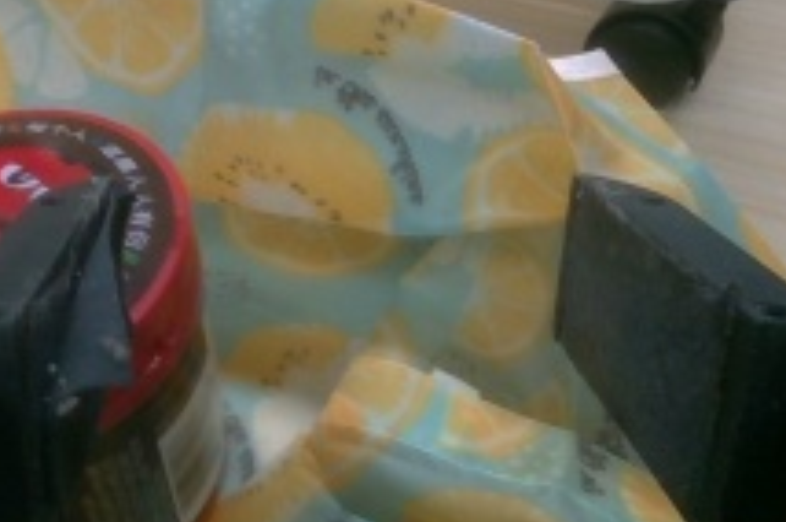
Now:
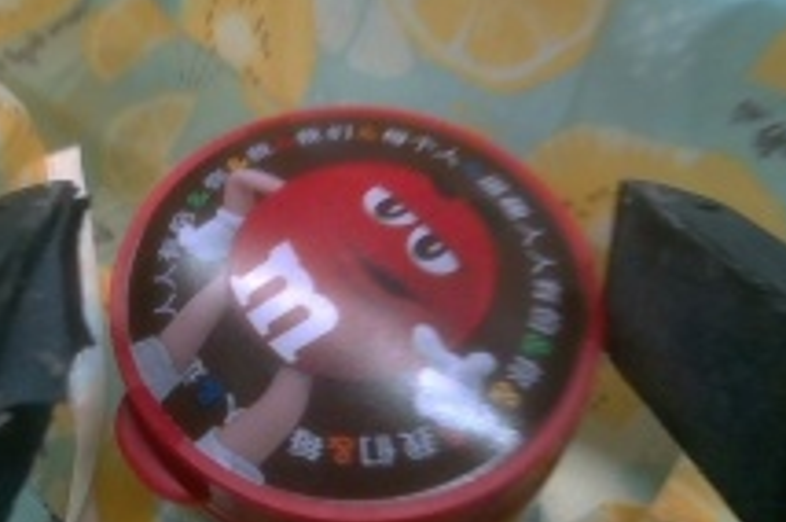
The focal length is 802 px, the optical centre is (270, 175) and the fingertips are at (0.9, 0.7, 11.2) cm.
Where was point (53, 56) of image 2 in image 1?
out of view
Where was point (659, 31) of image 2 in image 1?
[237, 18]
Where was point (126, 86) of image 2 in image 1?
out of view
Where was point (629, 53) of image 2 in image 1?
[223, 39]
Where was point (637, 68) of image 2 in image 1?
[229, 50]
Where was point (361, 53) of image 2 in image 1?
[47, 81]
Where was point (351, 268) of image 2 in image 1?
out of view
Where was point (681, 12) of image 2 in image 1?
[247, 1]
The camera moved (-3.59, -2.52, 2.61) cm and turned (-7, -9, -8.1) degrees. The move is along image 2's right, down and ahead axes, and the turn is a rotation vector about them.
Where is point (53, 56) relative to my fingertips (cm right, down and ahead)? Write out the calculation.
Match in image 1: out of view, so can't triangulate
Estimated depth ≈ 18.2 cm
Right of the camera = (x - centre x) × depth / focal length = (53 - 270) × 18.2 / 802 = -4.9 cm
Down from the camera = (y - centre y) × depth / focal length = (56 - 175) × 18.2 / 802 = -2.7 cm
Offset = (right, down, depth) - fingertips = (-4.9, -2.7, 18.2) - (0.9, 0.7, 11.2) = (-5.8, -3.4, 7.0) cm
Between the fingers? no
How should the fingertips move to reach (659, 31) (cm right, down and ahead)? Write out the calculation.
Match in image 1: (237, 18)
Lens distortion: small
Without the rotation = (237, 18) rotated by (7, 9, 8.1) degrees = (395, -83)
Parallax in x = 395 - 659 = -264 px
Pixels from centre = 395 - 270 = 125 px
Depth = (focal length × move right - pixels from centre × move ahead) / parallax = (802 × (-3.59) - 125 × 2.61) / (-264) = (-2879.18 - 326.25) / (-264) = -3205.43 / (-264) = 12.1 cm
Right of the camera = (x - centre x) × depth / focal length = (659 - 270) × 12.1 / 802 = 5.9 cm
Down from the camera = (y - centre y) × depth / focal length = (31 - 175) × 12.1 / 802 = -2.2 cm
Offset = (right, down, depth) - fingertips = (5.9, -2.2, 12.1) - (0.9, 0.7, 11.2) = (5.0, -2.9, 0.9) cm
Between the fingers? no
